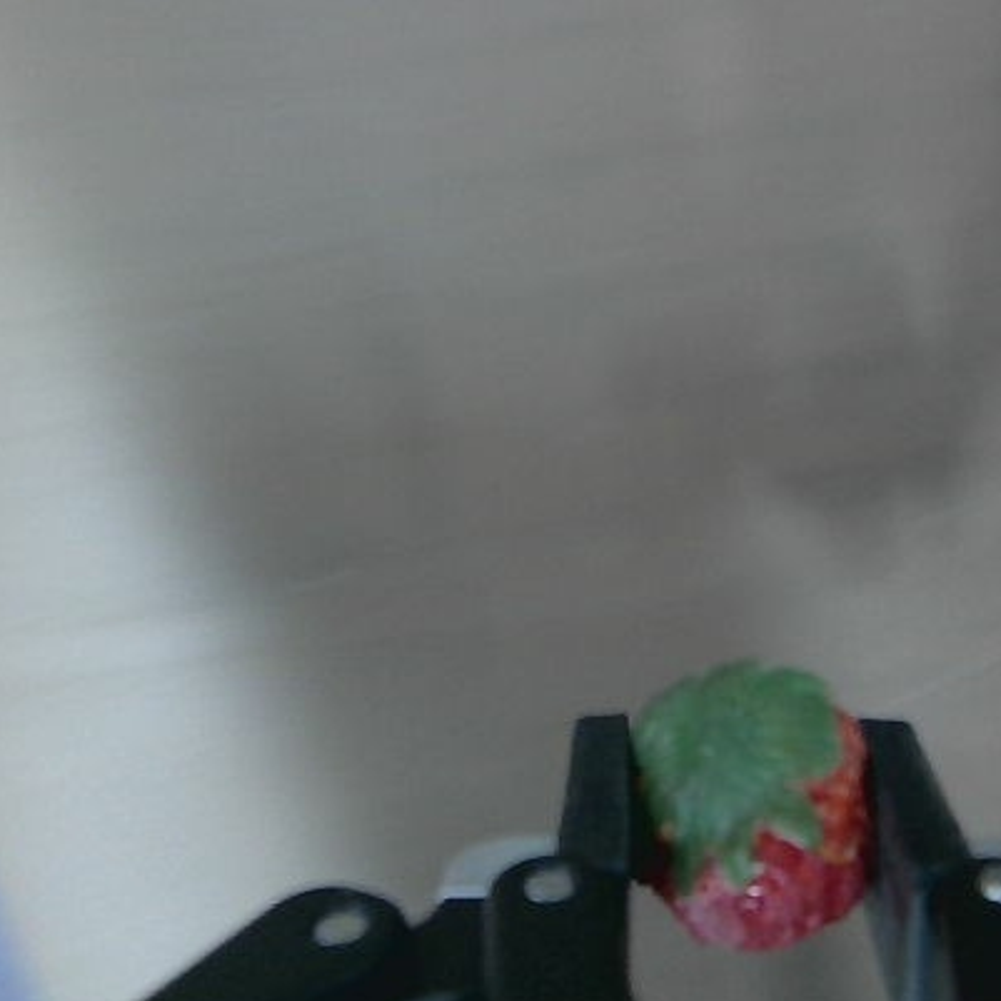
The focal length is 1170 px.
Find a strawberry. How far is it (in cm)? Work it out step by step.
Position in the image: (750, 755)
Edges: (750, 662), (750, 947)
Apparent span = 947 − 662 = 285 px
True span ≈ 3.4 cm
Depth = focal length × true span / apparent span = 1170 × 3.4 / 285 = 14.0 cm
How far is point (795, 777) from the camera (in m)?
0.136
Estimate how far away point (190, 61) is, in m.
0.167
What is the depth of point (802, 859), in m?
0.131
